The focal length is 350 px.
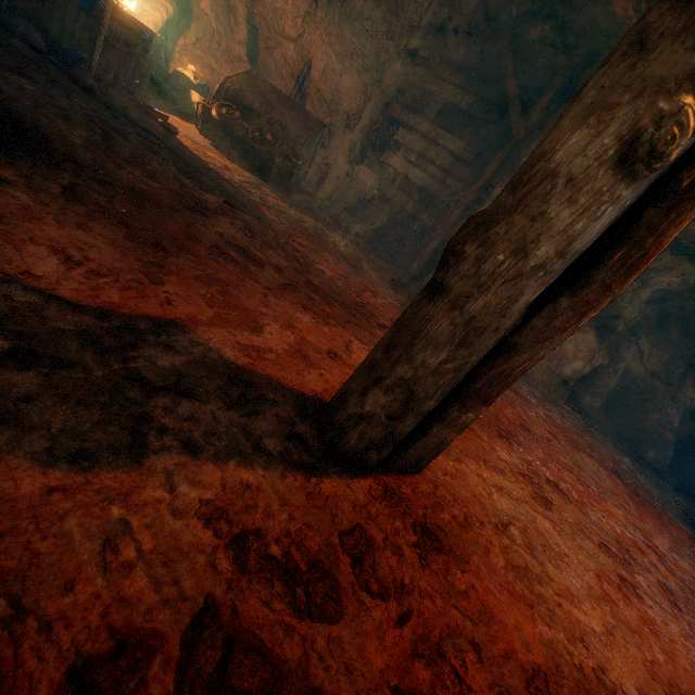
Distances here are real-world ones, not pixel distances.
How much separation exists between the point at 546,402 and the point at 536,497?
11.1 ft

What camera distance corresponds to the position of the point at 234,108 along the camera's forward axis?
511cm

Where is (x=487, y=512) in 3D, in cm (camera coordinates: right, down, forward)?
(66, 78, 165)

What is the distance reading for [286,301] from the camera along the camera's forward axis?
7.63 ft

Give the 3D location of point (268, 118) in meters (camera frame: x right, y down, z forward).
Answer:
(-1.20, -3.49, 5.30)

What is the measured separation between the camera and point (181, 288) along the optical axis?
5.57 ft

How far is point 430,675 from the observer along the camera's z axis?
2.94 feet

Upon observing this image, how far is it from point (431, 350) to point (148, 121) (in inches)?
193

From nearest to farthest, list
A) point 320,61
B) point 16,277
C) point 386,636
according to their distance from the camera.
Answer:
1. point 386,636
2. point 16,277
3. point 320,61

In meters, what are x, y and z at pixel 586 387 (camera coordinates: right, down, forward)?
(4.45, 0.74, 6.46)

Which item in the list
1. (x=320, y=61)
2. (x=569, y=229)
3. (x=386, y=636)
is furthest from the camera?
(x=320, y=61)

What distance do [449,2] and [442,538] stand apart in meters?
9.16

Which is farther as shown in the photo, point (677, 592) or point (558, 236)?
point (677, 592)

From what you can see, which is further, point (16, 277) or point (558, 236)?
point (16, 277)

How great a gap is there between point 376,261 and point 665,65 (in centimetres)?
469

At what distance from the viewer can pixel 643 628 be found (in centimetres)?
160

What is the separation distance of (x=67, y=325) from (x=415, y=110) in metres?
9.19

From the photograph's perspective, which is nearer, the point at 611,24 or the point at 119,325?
the point at 119,325

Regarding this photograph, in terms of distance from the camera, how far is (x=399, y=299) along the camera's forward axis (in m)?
4.66

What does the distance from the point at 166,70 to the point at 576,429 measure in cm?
952

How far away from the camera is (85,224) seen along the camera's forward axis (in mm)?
1631

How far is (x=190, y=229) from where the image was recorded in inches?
91.4

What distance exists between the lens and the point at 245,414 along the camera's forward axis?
1267 millimetres
